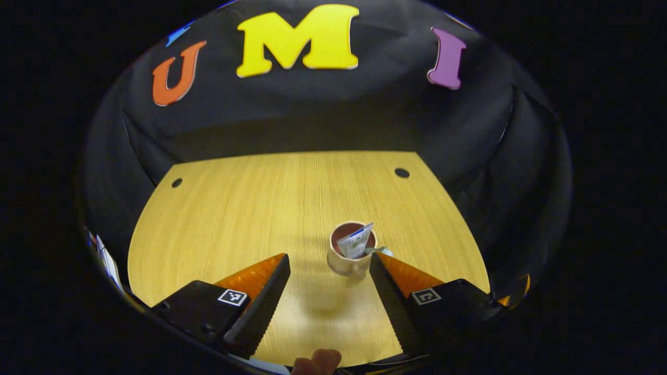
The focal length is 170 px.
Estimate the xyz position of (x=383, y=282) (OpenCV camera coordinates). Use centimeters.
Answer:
(3.8, 7.7, 10.2)

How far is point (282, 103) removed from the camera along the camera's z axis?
0.403m

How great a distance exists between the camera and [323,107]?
41.7cm

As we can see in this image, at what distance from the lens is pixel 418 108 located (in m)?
0.432

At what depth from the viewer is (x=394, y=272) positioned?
0.103 metres

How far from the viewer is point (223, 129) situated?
414mm

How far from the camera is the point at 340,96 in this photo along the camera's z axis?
40.1 centimetres

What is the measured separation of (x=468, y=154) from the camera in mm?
507

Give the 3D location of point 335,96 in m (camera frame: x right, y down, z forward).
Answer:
(0.009, -0.305, 0.400)

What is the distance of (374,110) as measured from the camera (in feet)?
1.424

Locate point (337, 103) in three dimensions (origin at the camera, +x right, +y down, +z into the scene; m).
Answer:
(0.017, -0.283, 0.413)

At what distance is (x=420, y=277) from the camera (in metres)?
0.090
